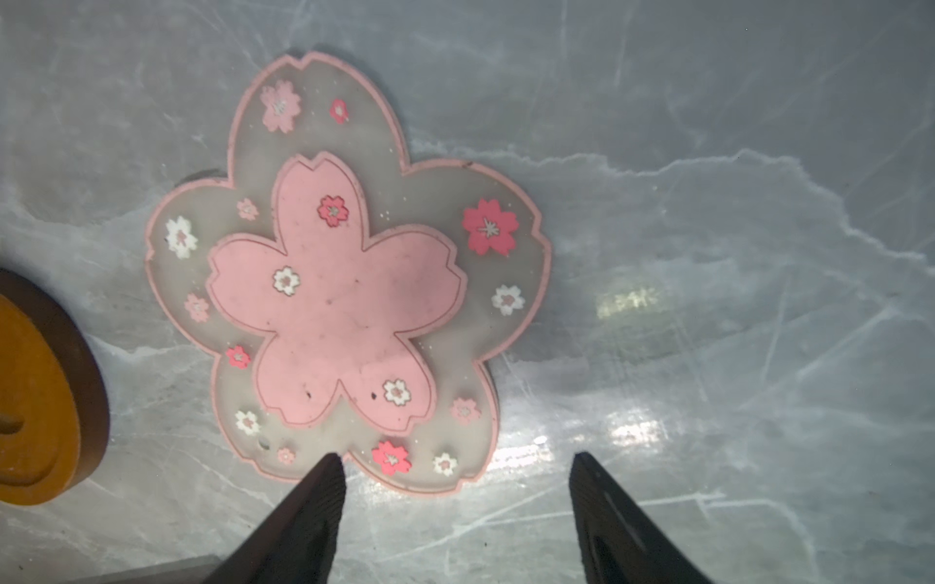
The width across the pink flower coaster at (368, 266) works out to 14.1 centimetres.
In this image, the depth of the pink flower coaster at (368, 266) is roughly 11.9 centimetres.
